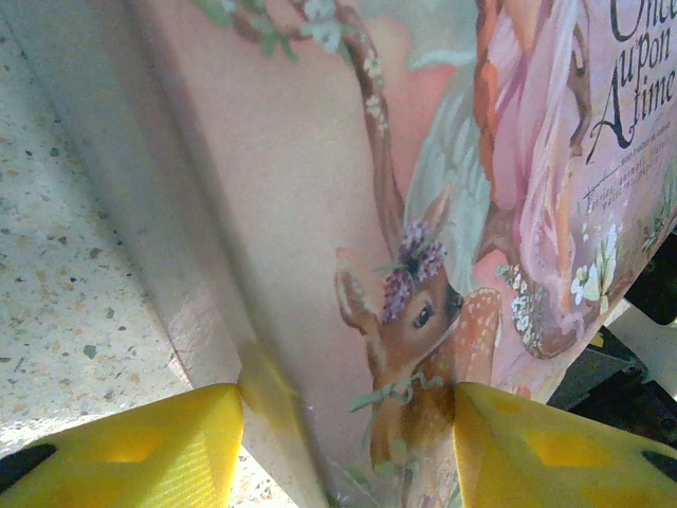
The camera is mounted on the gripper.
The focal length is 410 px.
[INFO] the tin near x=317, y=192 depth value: 2 inches
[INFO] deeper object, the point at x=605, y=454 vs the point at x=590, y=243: the point at x=590, y=243
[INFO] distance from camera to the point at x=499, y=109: 3 inches
